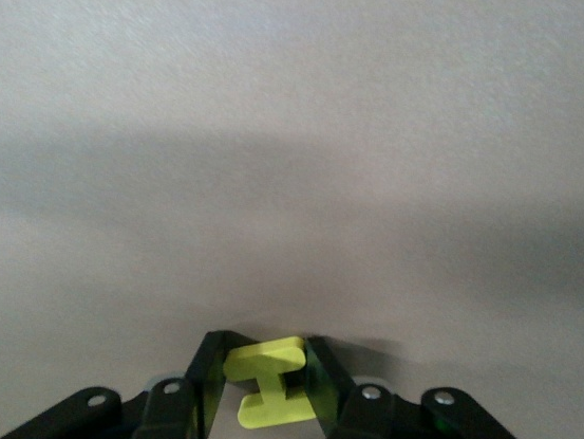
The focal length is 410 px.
distance to the yellow letter at (268, 383) minus distance to the spot at (475, 436): 1.8 in
Distance (the yellow letter at (268, 383), the spot at (126, 92)): 4.4 in
the spot at (491, 335) z distance from camera: 5.5 in
depth reading for the spot at (126, 92): 5.5 in
